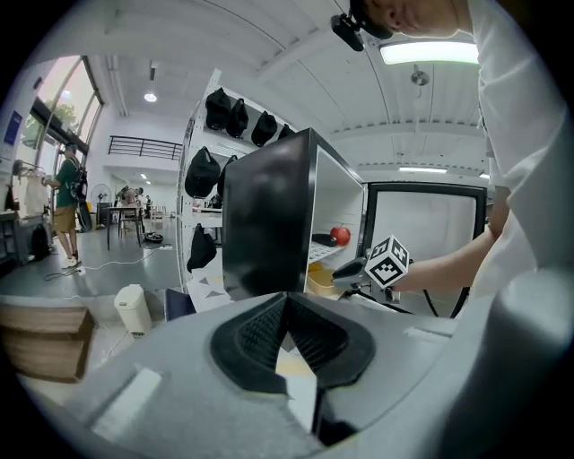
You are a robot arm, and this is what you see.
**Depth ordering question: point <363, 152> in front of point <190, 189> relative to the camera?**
no

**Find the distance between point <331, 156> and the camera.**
25.8cm

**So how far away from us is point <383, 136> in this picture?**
213.2cm

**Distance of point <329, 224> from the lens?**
58.3cm

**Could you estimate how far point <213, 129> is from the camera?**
61.0cm

